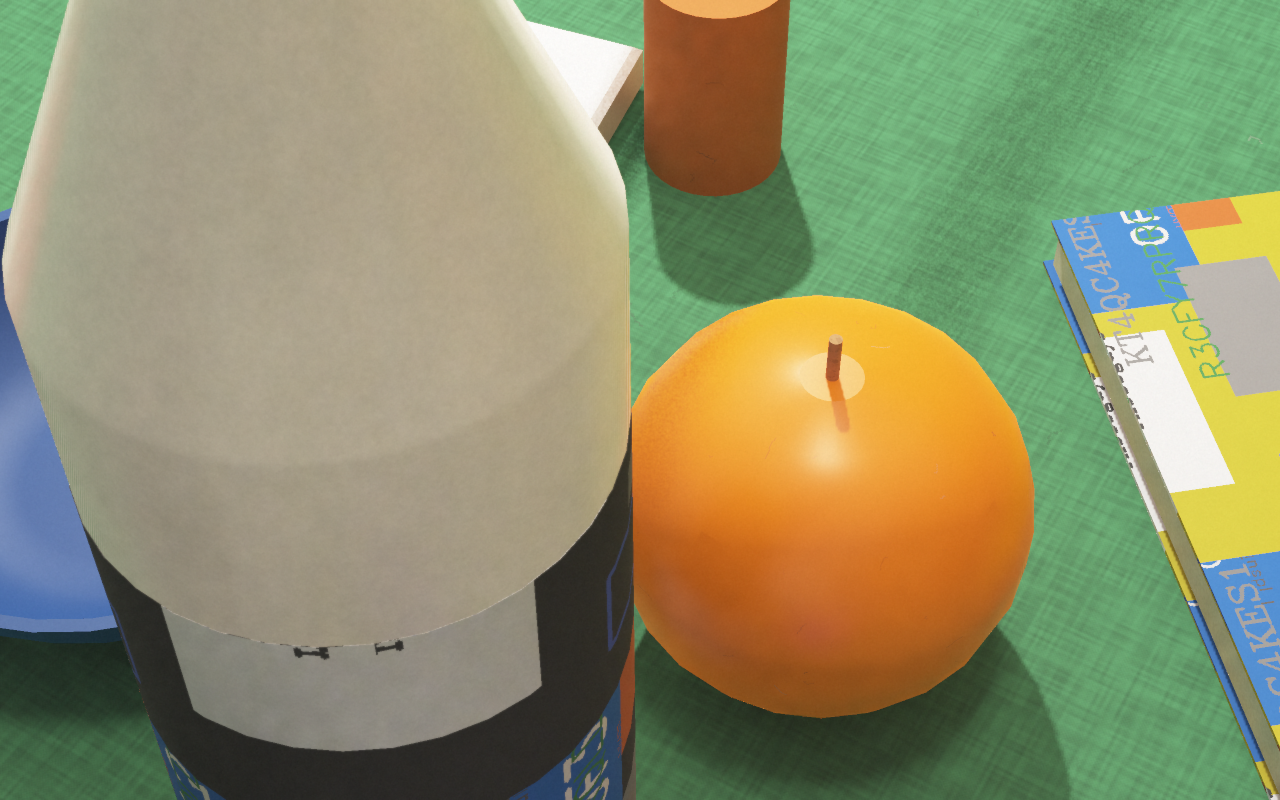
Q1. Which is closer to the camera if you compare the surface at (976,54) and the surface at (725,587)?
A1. The surface at (725,587)

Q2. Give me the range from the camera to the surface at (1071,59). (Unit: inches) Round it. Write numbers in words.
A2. Twenty-two inches

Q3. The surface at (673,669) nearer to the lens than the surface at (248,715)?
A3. Nope

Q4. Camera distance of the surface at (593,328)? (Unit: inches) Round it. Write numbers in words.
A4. Ten inches

